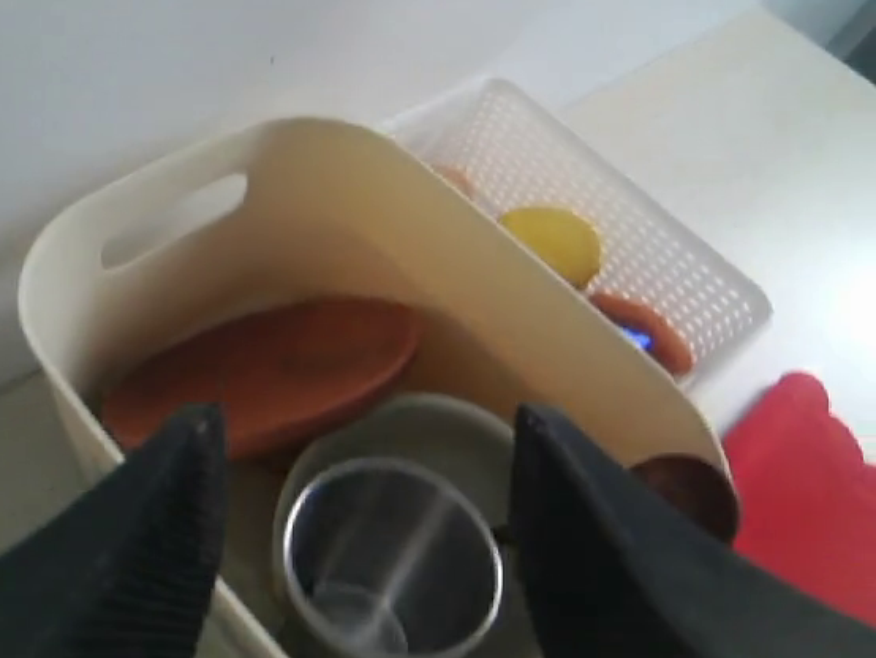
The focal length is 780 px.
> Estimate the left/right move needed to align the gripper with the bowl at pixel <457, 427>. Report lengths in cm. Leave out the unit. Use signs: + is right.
+3.8
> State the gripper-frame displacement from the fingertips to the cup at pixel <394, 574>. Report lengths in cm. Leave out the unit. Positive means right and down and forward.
[+1.0, +17.0, +16.0]
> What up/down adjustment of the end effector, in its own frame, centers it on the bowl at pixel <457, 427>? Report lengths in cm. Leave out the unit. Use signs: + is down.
+12.0
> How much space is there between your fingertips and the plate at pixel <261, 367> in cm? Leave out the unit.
24.5
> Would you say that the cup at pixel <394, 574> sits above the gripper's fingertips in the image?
no
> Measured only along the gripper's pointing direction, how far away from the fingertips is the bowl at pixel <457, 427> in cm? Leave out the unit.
19.2
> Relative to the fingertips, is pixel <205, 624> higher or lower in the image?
lower
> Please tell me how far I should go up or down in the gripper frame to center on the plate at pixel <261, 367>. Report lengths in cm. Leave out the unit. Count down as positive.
+10.4
